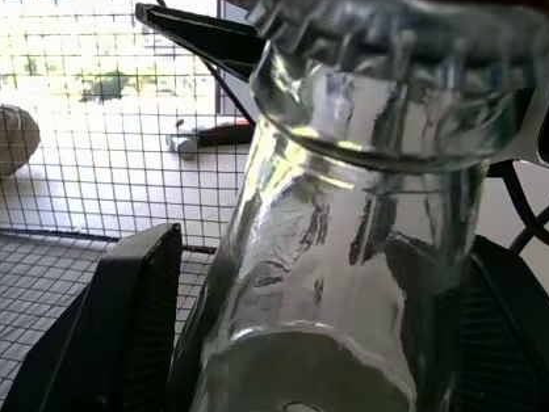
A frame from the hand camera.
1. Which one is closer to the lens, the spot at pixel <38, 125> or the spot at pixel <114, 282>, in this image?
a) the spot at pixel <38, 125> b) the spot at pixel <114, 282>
b
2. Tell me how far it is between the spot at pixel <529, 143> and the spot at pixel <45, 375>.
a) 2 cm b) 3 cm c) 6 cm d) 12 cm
d
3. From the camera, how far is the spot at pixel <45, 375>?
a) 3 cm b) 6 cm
b
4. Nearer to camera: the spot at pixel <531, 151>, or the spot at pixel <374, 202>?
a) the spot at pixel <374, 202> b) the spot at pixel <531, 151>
a
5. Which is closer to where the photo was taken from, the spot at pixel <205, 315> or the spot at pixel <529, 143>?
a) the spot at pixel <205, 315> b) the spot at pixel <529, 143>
a
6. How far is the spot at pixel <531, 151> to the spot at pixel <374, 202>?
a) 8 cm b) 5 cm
a
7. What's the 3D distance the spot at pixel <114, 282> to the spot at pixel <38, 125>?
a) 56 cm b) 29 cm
a
